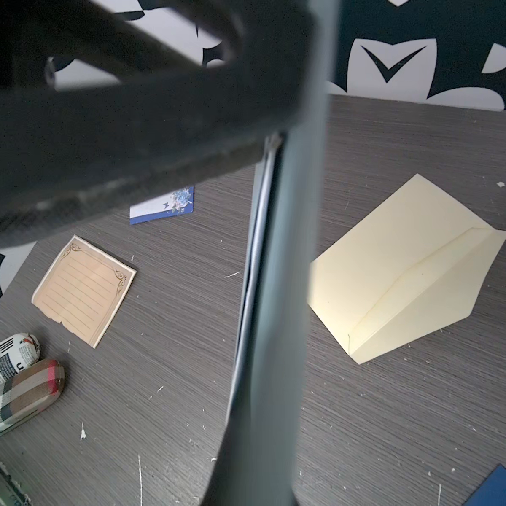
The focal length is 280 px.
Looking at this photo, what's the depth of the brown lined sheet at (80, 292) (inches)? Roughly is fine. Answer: around 19 in
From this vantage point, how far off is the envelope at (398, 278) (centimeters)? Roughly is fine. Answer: around 34 cm
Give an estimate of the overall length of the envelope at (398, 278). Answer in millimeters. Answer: around 217 mm
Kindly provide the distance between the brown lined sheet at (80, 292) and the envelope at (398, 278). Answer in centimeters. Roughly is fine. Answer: around 49 cm
